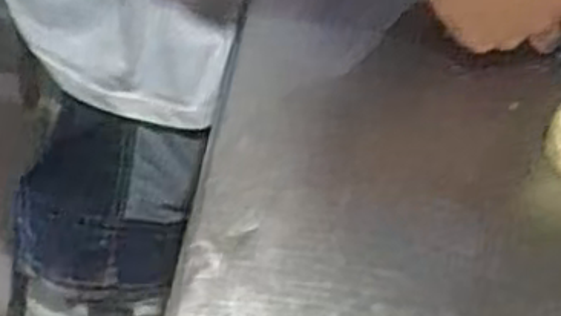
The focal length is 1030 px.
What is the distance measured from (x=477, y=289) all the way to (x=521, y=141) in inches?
5.33

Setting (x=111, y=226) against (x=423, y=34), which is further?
(x=111, y=226)

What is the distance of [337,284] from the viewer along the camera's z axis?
57.0 cm

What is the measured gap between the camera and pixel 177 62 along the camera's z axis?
0.766m

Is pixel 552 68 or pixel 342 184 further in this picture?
pixel 552 68

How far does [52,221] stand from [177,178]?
13.2 cm

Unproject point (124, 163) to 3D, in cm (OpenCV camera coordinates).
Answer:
(-12.8, 0.5, 84.3)

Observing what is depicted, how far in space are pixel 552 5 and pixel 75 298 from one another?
473mm

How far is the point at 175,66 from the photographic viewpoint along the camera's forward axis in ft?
2.523

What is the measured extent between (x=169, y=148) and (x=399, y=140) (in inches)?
8.99

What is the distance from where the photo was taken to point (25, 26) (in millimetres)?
794

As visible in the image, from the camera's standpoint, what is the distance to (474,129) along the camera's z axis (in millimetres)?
687

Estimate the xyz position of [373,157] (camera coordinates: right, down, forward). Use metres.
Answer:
(0.058, -0.001, 0.653)

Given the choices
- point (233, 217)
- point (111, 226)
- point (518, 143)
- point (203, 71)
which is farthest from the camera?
point (111, 226)

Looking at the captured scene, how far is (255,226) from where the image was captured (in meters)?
0.598

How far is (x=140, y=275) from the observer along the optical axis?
2.888 feet

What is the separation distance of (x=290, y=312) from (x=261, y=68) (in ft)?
0.739

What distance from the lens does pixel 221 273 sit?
56.6 cm

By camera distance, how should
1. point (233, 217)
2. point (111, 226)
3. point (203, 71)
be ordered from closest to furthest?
point (233, 217) → point (203, 71) → point (111, 226)

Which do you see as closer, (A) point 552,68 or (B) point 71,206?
(A) point 552,68

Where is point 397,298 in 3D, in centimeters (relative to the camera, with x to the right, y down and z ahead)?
(6.3, 7.6, 56.9)

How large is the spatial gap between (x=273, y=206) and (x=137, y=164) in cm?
25.6

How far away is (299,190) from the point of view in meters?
0.623
